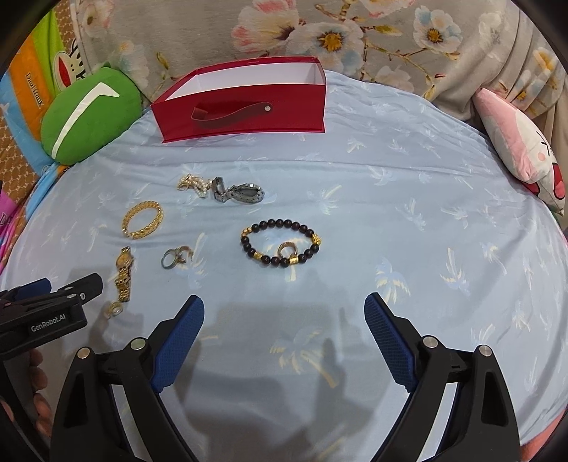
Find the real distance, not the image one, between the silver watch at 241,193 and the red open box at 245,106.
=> 191 millimetres
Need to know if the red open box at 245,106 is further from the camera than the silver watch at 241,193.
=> Yes
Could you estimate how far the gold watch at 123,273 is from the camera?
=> 179 millimetres
